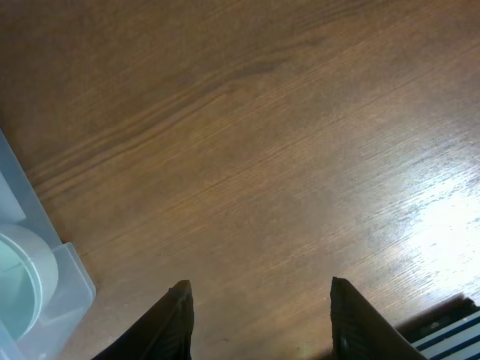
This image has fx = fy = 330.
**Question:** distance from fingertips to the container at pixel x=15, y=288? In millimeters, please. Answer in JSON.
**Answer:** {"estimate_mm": 313}

